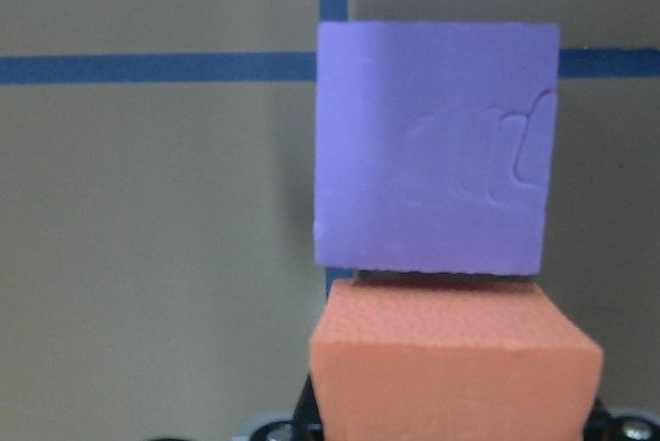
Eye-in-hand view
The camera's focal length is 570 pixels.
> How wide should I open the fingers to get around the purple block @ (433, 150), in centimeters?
My estimate is 5.8 centimeters.
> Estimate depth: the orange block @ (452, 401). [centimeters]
11.7 centimeters, roughly.
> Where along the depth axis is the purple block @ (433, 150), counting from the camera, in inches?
Estimated at 5.5 inches.
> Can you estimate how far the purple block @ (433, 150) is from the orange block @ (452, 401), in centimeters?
Best guess: 5.9 centimeters.
